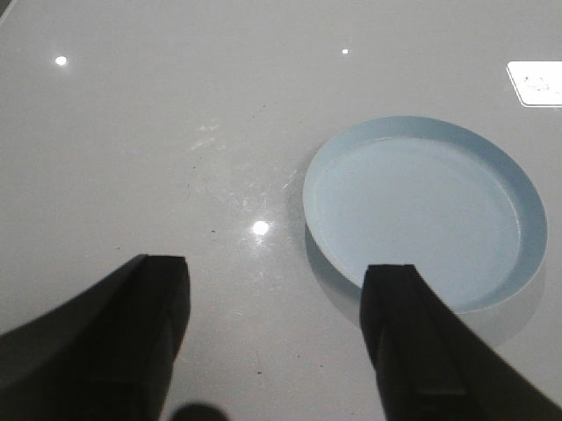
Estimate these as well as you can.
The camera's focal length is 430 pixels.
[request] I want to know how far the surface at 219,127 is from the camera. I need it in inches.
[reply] about 16.1 inches
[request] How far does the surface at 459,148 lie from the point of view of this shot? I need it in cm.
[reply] about 39.1 centimeters
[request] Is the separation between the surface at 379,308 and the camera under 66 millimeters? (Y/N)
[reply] N
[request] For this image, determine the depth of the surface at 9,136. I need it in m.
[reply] about 0.407 meters
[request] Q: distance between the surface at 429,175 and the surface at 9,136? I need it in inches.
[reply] about 15.2 inches
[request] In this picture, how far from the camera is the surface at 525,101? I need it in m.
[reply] about 0.427 meters
